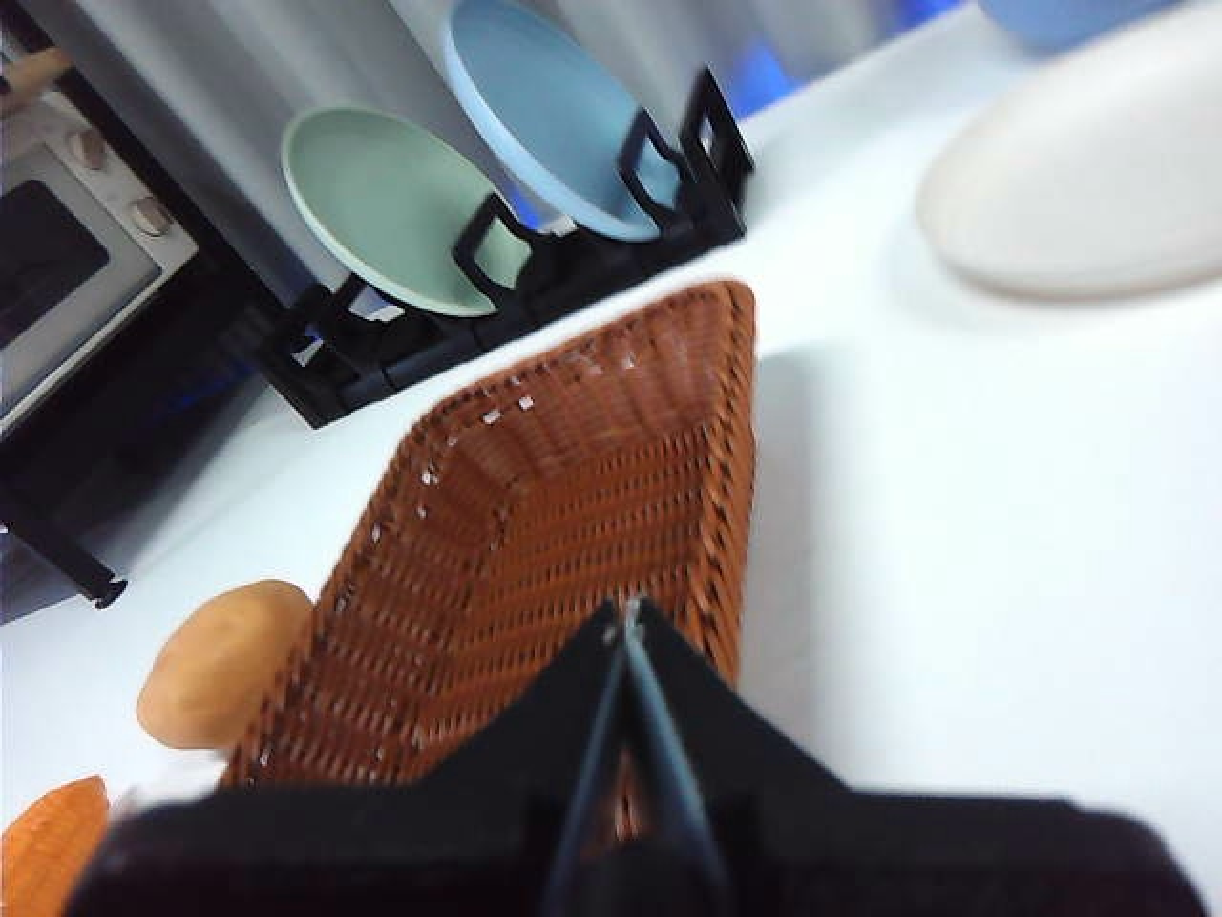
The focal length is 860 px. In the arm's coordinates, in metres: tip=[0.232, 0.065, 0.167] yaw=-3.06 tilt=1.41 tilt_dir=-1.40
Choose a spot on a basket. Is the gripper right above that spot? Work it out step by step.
Basket: at (556, 480)
Spot straight below the gripper: below the picture
Offset right in the picture ≈ -0.101 m
Offset up in the picture ≈ 0.276 m
Picture right, in the arm's axes = (cos(yaw), sin(yaw)) = (cos(-3.06), sin(-3.06)) = (-0.997, -0.082)
Picture up, in the arm's axes = (-sin(yaw), cos(yaw)) = (0.082, -0.997)
Move = offset right · picture right + offset up · picture up = -0.101 · (-0.997, -0.082) + 0.276 · (0.082, -0.997) = (0.123, -0.267) m
New position = tip + move = (0.232, 0.065) + (0.123, -0.267) = (0.355, -0.202) m
Length of the move = √(0.123² + (-0.267)²) = 0.294 m
Lined up (within 0.02 m)? 0.294 ≥ 0.02, so no
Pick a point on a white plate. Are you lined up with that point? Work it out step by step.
White plate: at (1089, 161)
Spot straight below the gripper: below the picture
Offset right in the picture ≈ 0.193 m
Offset up in the picture ≈ 0.337 m
Picture right, in the arm's axes = (cos(yaw), sin(yaw)) = (cos(-3.06), sin(-3.06)) = (-0.997, -0.082)
Picture up, in the arm's axes = (-sin(yaw), cos(yaw)) = (0.082, -0.997)
Move = offset right · picture right + offset up · picture up = 0.193 · (-0.997, -0.082) + 0.337 · (0.082, -0.997) = (-0.165, -0.352) m
New position = tip + move = (0.232, 0.065) + (-0.165, -0.352) = (0.067, -0.287) m
Length of the move = √((-0.165)² + (-0.352)²) = 0.389 m
Lined up (within 0.02 m)? 0.389 ≥ 0.02, so no
